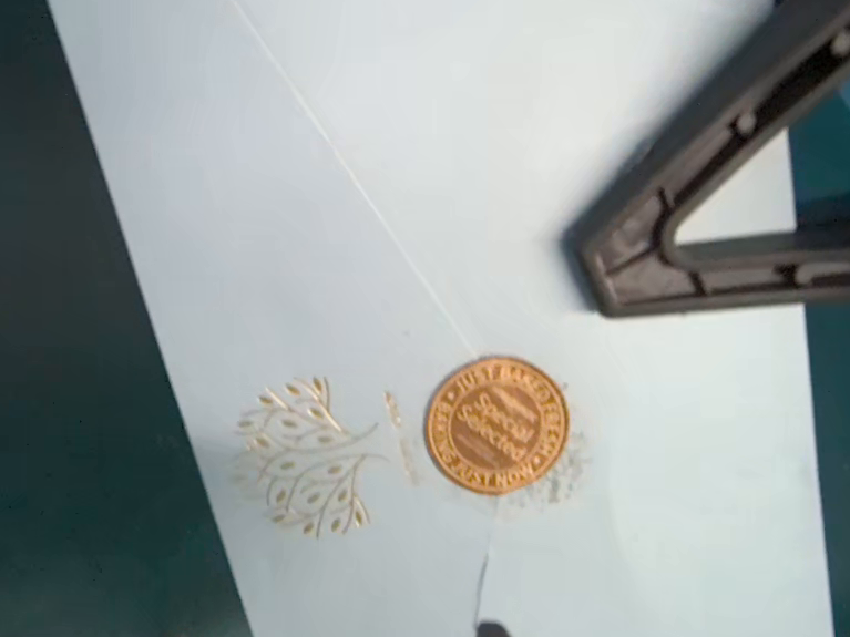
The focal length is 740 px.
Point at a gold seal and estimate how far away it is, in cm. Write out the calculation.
Location: (497, 417)
Edges: (429, 447), (565, 402)
Apparent span = √((565 - 429)² + (447 - 402)²) = 143 px
True span ≈ 2.5 cm
Distance = focal length · true span / apparent span = 740 · 2.5 / 143 = 12.9 cm
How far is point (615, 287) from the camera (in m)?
0.12
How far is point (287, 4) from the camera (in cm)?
11.5
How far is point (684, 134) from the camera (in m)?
0.11
